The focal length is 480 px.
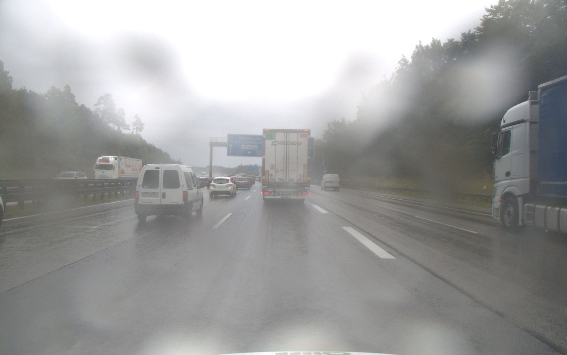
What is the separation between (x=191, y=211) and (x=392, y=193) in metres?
42.7

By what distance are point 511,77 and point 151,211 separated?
134ft

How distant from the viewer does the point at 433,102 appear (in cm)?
6037

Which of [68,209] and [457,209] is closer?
[68,209]

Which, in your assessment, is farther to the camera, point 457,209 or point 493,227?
point 457,209

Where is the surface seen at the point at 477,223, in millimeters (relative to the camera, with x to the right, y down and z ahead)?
(6718, 1638, 16894)

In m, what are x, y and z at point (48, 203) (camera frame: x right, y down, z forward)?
(-11.90, 1.37, 23.70)

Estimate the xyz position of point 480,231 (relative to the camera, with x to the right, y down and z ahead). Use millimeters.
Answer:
(5701, 1606, 14167)

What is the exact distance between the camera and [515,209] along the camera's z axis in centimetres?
1442

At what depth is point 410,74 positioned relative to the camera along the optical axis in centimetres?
6807

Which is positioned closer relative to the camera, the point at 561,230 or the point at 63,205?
the point at 561,230

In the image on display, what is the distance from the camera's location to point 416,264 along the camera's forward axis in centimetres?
858

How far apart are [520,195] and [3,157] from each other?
78.3 m

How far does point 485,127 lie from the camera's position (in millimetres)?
50248

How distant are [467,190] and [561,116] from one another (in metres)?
28.8

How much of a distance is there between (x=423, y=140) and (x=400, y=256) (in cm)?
6543

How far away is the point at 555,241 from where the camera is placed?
1147 centimetres

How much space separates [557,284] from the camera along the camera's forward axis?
716 centimetres

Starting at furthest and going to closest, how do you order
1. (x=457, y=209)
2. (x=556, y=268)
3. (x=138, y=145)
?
(x=457, y=209) > (x=138, y=145) > (x=556, y=268)

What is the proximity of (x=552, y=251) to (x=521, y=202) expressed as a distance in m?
3.44

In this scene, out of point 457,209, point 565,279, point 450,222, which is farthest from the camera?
point 457,209

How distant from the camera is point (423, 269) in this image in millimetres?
8135

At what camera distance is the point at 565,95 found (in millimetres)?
11886
